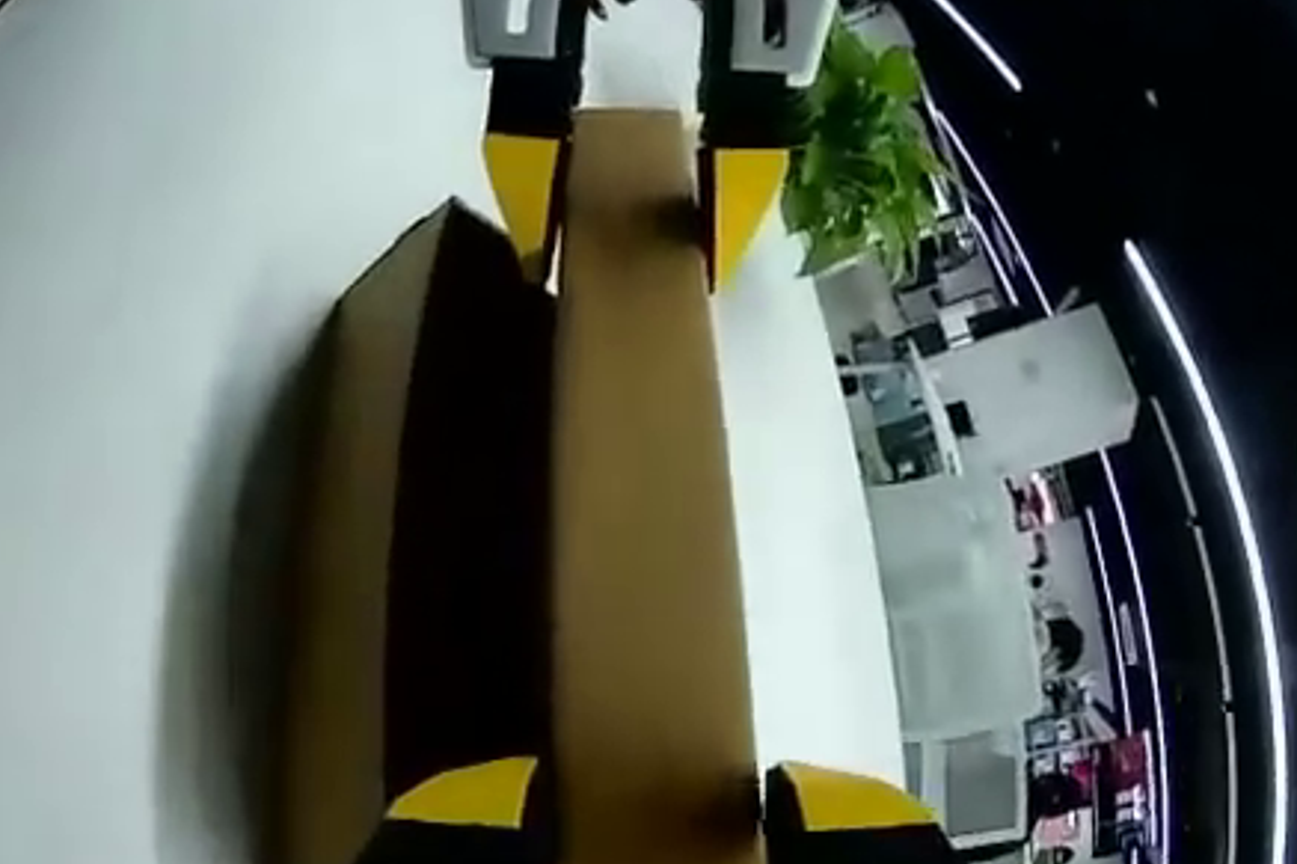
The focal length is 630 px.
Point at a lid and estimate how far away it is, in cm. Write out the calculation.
Pixel: (651, 627)
Endpoints: (553, 618), (743, 609)
Size in the image = sqrt((743 - 553)^2 + (618 - 609)^2) = 190 px
Real size ≈ 3.6 cm
Depth = focal length * real size / size in the image = 630 * 3.6 / 190 = 11.9 cm
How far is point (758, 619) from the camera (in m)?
0.556
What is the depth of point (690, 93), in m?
0.932
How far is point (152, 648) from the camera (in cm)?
16.9
